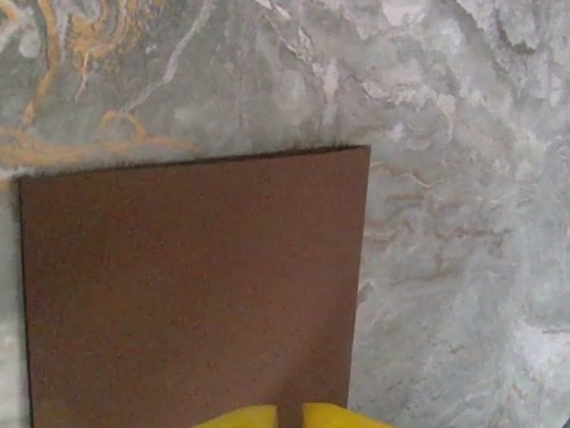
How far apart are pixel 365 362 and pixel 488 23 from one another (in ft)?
0.402

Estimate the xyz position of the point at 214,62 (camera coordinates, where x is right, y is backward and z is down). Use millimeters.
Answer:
(-15, -122, -32)

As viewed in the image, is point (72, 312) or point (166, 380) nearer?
point (72, 312)

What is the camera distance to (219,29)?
0.396 ft

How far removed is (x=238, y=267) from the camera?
0.138 metres

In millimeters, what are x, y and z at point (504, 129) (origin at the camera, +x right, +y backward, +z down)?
(86, -229, -33)

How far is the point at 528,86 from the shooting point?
23.5cm

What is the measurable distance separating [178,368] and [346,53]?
8.8 centimetres

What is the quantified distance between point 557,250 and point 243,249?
0.232 metres

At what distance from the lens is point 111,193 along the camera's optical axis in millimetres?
110

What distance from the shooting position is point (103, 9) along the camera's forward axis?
102mm

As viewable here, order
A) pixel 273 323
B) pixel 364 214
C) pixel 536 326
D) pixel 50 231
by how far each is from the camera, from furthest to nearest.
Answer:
1. pixel 536 326
2. pixel 364 214
3. pixel 273 323
4. pixel 50 231

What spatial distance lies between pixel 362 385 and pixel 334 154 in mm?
88

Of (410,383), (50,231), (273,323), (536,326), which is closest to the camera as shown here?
(50,231)

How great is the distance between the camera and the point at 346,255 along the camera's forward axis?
169 mm

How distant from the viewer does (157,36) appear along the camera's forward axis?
0.111 meters

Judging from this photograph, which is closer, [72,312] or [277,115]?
[72,312]

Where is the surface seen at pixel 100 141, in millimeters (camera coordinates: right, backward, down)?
(-34, -108, -13)

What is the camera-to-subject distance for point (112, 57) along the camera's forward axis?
0.346 ft

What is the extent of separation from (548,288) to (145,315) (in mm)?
260

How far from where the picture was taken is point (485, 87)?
8.25 inches

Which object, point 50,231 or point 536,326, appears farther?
point 536,326

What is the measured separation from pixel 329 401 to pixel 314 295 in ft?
0.139
